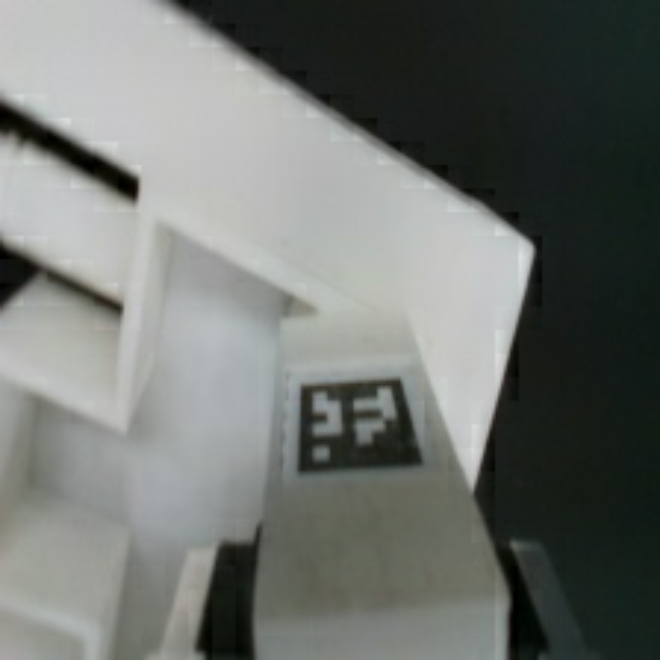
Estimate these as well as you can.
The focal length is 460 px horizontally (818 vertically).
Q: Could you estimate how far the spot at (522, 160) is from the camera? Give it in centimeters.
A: 14.1 cm
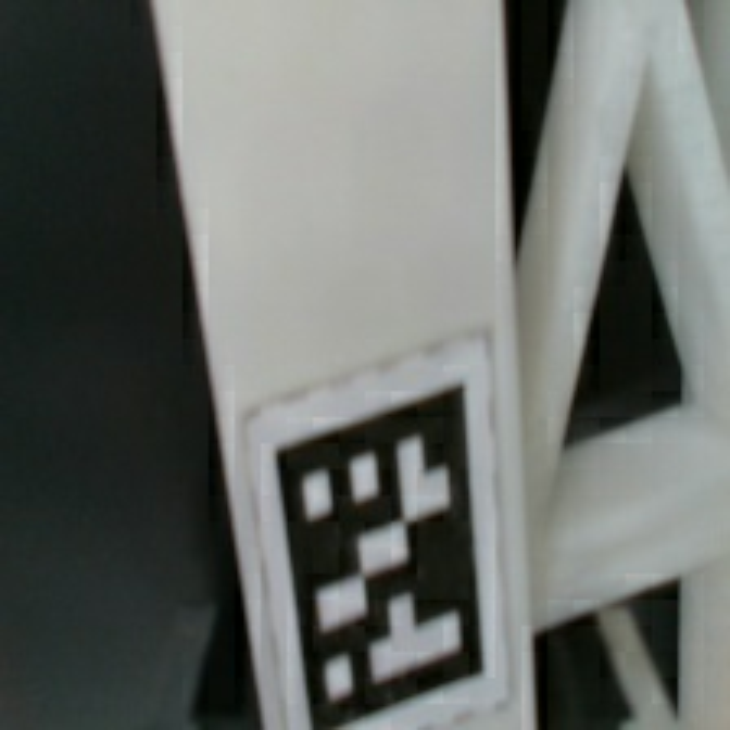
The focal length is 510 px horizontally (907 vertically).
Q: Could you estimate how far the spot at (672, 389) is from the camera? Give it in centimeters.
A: 9.0 cm
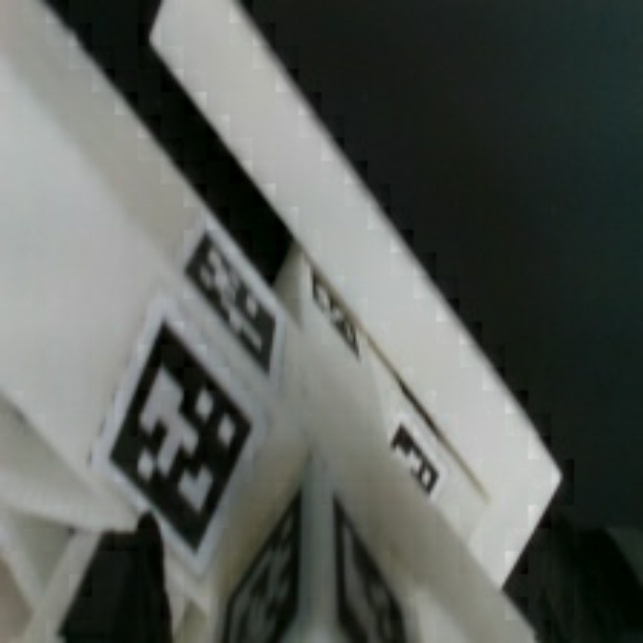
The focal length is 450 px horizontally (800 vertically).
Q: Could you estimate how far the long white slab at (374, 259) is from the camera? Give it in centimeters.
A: 16.3 cm
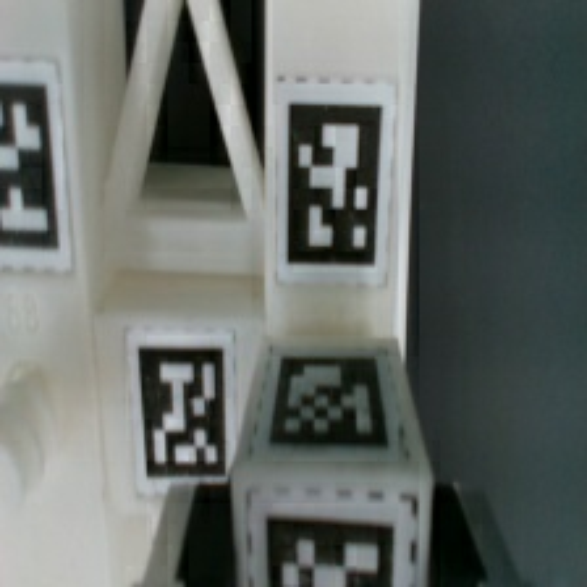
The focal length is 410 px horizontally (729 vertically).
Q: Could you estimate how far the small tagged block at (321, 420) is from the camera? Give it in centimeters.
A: 7.1 cm
